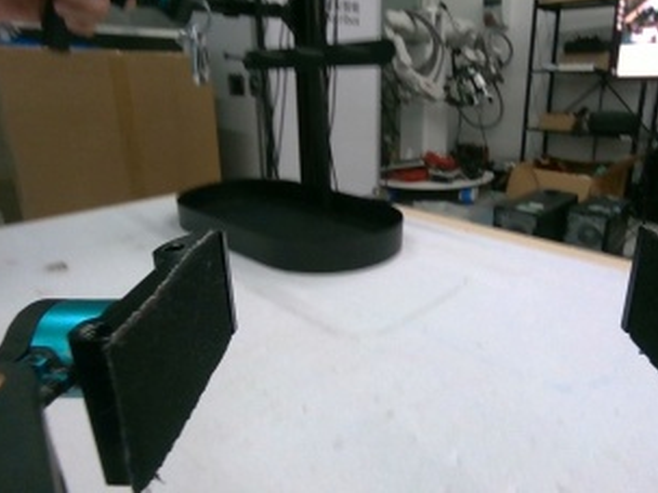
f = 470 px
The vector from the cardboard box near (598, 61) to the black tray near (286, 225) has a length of 2820 mm.
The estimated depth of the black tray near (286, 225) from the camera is 537 mm.
